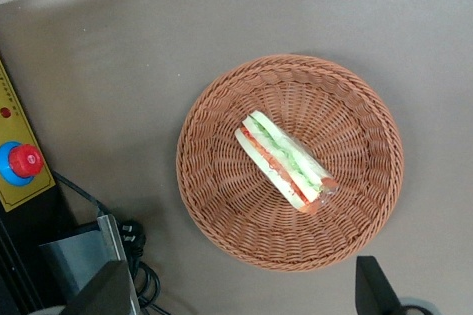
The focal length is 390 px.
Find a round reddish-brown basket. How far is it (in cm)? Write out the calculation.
Position in the image: (358, 113)
Edge pixels: (176, 163), (403, 163)
Apparent size = 403 − 176 = 227 px
Actual size ≈ 29.1 cm
Distance = focal length × actual size / apparent size = 390 × 29.1 / 227 = 50.0 cm
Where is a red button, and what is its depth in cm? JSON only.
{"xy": [12, 164], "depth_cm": 47.4}
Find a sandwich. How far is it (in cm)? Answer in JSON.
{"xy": [285, 162], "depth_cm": 45.2}
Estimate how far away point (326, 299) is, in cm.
60.1
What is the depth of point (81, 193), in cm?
56.3
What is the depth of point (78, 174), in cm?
56.1
